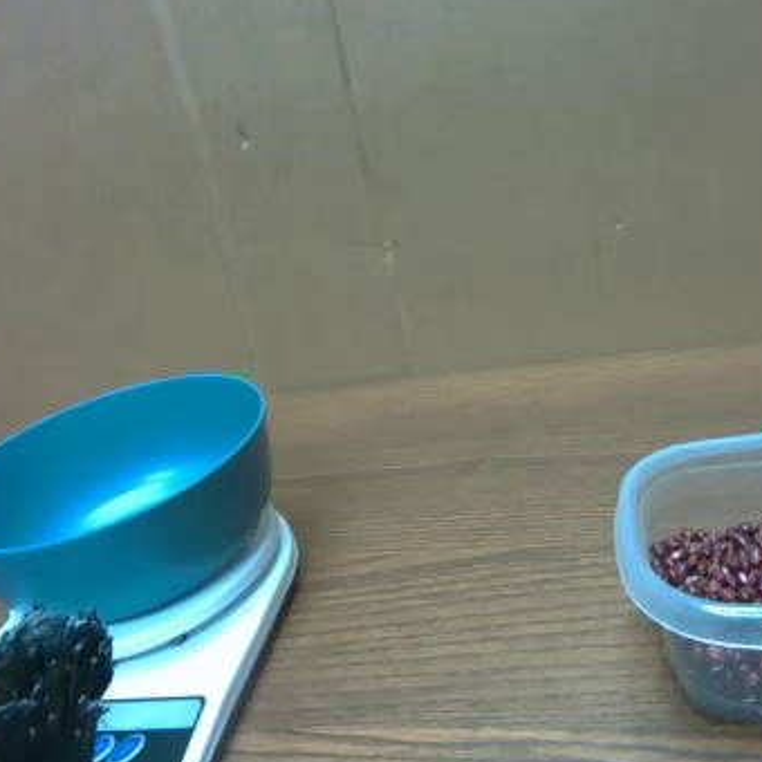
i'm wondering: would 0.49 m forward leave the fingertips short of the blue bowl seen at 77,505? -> no
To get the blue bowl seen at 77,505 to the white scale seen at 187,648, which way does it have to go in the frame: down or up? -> down
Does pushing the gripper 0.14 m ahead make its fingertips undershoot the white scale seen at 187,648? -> yes
